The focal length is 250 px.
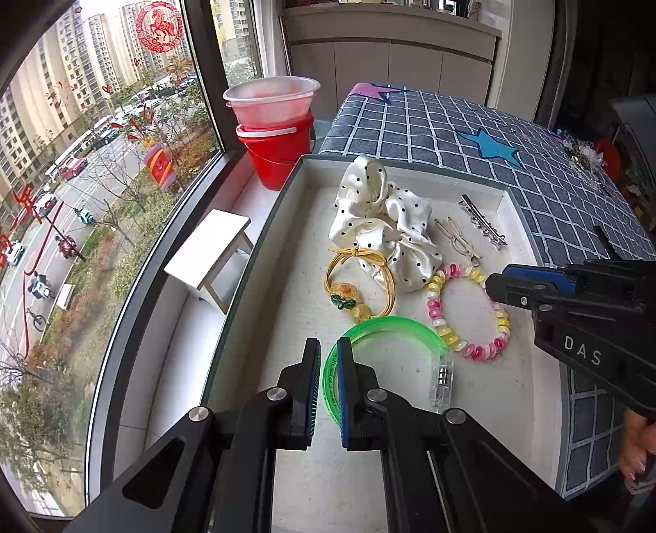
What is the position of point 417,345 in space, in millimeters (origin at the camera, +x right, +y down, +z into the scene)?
(54, 40, 148)

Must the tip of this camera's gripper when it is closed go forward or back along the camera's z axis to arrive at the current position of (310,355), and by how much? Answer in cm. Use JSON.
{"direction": "back", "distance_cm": 2.6}

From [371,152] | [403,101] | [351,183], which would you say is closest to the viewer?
[351,183]

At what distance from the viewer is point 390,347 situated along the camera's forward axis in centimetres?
14.9

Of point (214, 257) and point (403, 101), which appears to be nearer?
point (403, 101)

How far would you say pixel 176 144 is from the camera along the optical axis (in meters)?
0.719

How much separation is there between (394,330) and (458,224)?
0.123m

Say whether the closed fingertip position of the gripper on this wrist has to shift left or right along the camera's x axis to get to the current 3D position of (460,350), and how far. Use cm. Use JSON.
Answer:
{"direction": "right", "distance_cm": 8.1}

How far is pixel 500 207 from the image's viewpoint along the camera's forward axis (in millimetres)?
206

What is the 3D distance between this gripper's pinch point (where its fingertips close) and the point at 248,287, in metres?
0.061

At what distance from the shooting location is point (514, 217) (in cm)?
18.2

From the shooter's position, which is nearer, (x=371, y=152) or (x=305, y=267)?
(x=305, y=267)

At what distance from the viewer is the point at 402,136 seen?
0.308 m

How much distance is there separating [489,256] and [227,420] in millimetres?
215

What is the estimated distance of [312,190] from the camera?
0.764ft

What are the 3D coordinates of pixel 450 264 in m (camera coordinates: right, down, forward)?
(0.093, -0.013, 0.181)

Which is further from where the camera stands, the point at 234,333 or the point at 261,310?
the point at 261,310

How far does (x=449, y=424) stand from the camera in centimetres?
6.1

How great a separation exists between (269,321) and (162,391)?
77.9 centimetres

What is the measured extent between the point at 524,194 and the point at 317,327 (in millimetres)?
300

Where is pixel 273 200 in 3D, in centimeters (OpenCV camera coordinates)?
(-26.3, -36.5, 109.6)

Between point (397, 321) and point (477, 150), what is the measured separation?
31.7cm

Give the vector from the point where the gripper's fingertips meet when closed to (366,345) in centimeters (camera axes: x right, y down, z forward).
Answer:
(2.2, 0.5, 2.0)

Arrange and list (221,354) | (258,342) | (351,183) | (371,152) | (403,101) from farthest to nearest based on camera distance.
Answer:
(403,101), (371,152), (351,183), (258,342), (221,354)

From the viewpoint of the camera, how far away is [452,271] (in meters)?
0.169

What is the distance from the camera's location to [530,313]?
0.505 feet

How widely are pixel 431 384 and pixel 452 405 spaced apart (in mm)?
20
